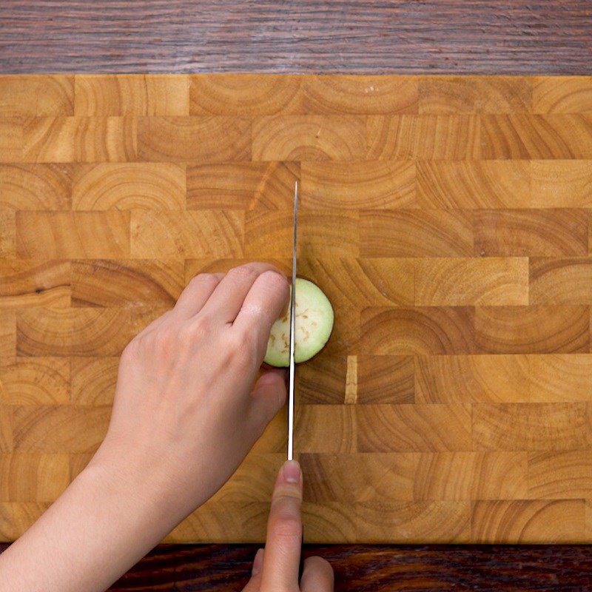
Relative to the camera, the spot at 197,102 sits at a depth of 51.9 centimetres.
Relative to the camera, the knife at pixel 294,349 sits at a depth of 49.9 centimetres.
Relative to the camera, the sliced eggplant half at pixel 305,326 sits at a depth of 50.6 centimetres.
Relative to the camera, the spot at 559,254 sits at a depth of 52.3 centimetres.
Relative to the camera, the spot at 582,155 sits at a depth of 51.9 centimetres.
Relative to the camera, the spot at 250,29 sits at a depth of 52.8 centimetres.
